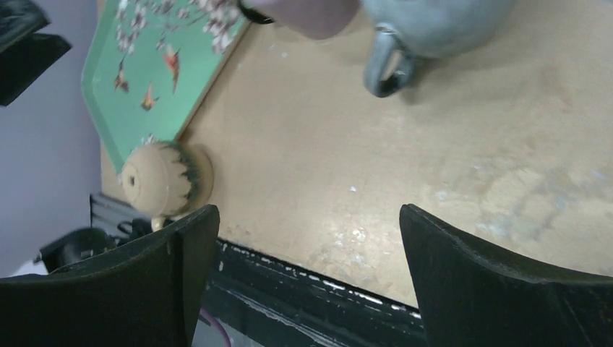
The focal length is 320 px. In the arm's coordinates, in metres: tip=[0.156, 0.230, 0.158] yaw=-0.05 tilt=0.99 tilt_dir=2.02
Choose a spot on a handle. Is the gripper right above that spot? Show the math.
Handle: pixel (382, 88)
Going straight down, the gripper lands at: (414, 186)
Error right in the picture ≈ -0.009 m
Error up in the picture ≈ 0.076 m
Picture right, in the arm's axes = (cos(yaw), sin(yaw)) = (cos(-0.05), sin(-0.05)) = (0.999, -0.050)
Picture up, in the arm's axes = (-sin(yaw), cos(yaw)) = (0.050, 0.999)
Move = error right × picture right + error up × picture up = -0.009 × (0.999, -0.050) + 0.076 × (0.050, 0.999) = (-0.005, 0.076) m
New position = tip + move = (0.156, 0.230) + (-0.005, 0.076) = (0.151, 0.306) m
Distance to move = √((-0.005)² + 0.076²) = 0.076 m
Lined up (within 0.02 m)? 0.076 ≥ 0.02, so no
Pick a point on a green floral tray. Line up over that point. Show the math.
Green floral tray: pixel (160, 48)
Going straight down, the gripper lands at: (414, 186)
Error right in the picture ≈ -0.379 m
Error up in the picture ≈ 0.189 m
Picture right, in the arm's axes = (cos(yaw), sin(yaw)) = (cos(-0.05), sin(-0.05)) = (0.999, -0.050)
Picture up, in the arm's axes = (-sin(yaw), cos(yaw)) = (0.050, 0.999)
Move = error right × picture right + error up × picture up = -0.379 × (0.999, -0.050) + 0.189 × (0.050, 0.999) = (-0.369, 0.208) m
New position = tip + move = (0.156, 0.230) + (-0.369, 0.208) = (-0.213, 0.438) m
Distance to move = √((-0.369)² + 0.208²) = 0.424 m
Lined up before moving (within 0.02 m)? 0.424 ≥ 0.02, so no
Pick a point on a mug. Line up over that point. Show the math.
Mug: pixel (318, 18)
Going straight down, the gripper lands at: (414, 186)
Error right in the picture ≈ -0.072 m
Error up in the picture ≈ 0.146 m
Picture right, in the arm's axes = (cos(yaw), sin(yaw)) = (cos(-0.05), sin(-0.05)) = (0.999, -0.050)
Picture up, in the arm's axes = (-sin(yaw), cos(yaw)) = (0.050, 0.999)
Move = error right × picture right + error up × picture up = -0.072 × (0.999, -0.050) + 0.146 × (0.050, 0.999) = (-0.065, 0.149) m
New position = tip + move = (0.156, 0.230) + (-0.065, 0.149) = (0.091, 0.379) m
Distance to move = √((-0.065)² + 0.149²) = 0.163 m
Lined up before moving (within 0.02 m)? 0.163 ≥ 0.02, so no
